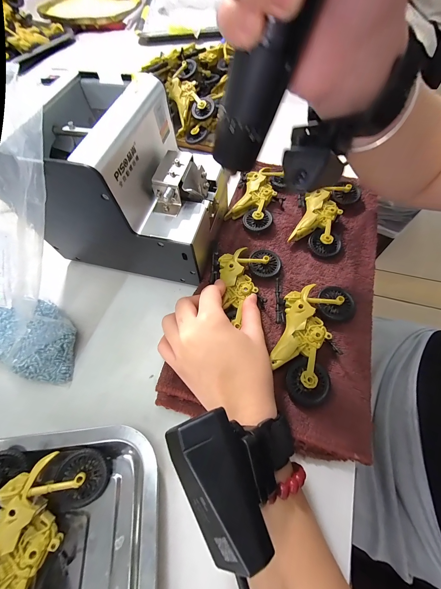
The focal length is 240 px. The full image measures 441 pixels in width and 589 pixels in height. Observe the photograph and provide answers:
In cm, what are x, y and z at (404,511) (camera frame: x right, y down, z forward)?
(21.5, 25.4, 27.5)

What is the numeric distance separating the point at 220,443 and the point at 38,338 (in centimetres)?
21.5

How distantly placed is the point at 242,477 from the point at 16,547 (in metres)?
0.17

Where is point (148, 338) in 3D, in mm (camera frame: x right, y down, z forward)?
(-77, 47, 251)

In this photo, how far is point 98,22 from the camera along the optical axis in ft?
2.03

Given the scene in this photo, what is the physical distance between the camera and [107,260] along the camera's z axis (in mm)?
276

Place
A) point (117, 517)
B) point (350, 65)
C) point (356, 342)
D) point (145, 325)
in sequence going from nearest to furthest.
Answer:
1. point (350, 65)
2. point (117, 517)
3. point (356, 342)
4. point (145, 325)

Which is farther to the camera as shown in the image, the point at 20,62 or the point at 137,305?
the point at 20,62

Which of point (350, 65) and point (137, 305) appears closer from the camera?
point (350, 65)

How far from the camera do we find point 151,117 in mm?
205

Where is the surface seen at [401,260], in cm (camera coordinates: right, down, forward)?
(80.9, -15.1, 105.2)

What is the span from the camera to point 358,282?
26.1cm

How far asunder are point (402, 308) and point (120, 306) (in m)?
1.16

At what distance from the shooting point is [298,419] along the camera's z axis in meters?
0.20

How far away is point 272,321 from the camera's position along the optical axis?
0.25 metres

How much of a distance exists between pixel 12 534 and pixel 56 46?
0.94 metres

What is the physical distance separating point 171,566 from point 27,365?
0.662ft

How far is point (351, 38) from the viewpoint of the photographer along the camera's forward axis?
11.6 centimetres

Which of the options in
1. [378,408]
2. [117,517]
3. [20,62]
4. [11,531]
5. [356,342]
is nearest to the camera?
[11,531]

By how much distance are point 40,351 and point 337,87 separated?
12.39 inches

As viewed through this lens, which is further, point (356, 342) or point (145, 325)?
point (145, 325)

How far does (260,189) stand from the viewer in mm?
313

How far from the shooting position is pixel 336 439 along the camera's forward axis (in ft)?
0.64
